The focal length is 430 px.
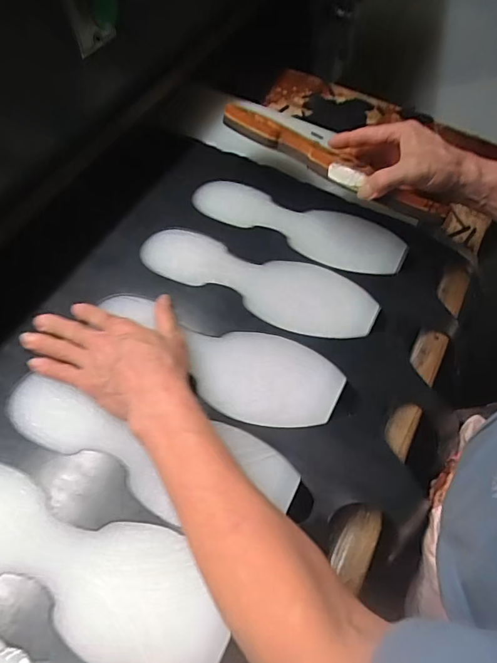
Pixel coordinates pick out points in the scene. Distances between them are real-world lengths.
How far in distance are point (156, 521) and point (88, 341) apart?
177mm

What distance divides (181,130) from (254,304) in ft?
1.065

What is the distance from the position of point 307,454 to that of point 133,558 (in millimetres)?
172

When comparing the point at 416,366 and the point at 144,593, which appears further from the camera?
the point at 416,366

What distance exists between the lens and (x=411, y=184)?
44.4 centimetres

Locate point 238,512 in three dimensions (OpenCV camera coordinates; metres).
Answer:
(-0.007, 0.124, 0.297)

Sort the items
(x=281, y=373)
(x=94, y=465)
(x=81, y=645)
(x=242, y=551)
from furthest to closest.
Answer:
(x=281, y=373)
(x=94, y=465)
(x=81, y=645)
(x=242, y=551)

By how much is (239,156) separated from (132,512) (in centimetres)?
48.9

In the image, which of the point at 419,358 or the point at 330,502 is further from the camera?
the point at 419,358

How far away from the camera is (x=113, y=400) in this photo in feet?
1.272

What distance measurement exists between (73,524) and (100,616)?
7.2 cm

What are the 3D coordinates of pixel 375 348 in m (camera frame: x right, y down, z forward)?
(0.139, 0.018, 0.474)

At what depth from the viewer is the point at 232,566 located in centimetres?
27.6

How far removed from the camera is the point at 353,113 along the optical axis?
0.748 metres

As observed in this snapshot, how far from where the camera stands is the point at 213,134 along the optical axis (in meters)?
0.623

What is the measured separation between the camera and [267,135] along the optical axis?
20.31 inches

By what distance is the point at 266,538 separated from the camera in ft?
0.925

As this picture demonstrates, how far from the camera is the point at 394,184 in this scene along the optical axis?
44.2 cm

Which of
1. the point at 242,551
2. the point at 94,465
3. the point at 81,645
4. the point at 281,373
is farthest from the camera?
the point at 281,373

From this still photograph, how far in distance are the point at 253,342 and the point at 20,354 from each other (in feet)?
0.787

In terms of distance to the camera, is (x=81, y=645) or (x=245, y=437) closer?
(x=81, y=645)

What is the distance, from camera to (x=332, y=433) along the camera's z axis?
1.354 ft

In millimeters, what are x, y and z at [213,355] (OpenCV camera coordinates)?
(-36, 25, 449)
